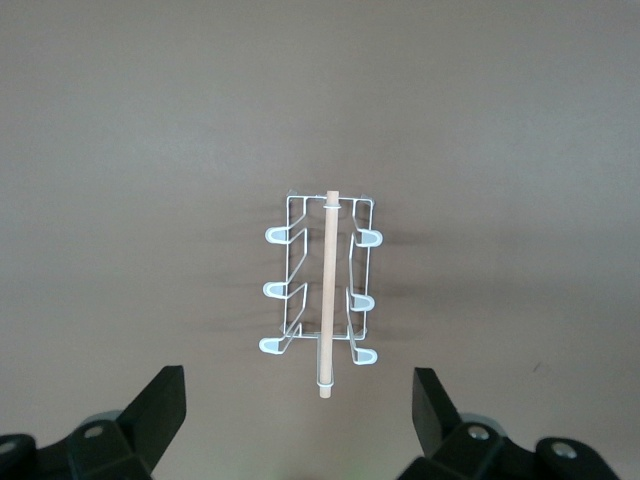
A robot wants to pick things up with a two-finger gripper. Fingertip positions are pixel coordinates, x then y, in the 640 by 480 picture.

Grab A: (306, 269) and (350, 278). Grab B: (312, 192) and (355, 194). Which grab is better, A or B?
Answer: A

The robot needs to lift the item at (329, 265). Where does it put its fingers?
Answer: [[314, 292], [341, 292]]

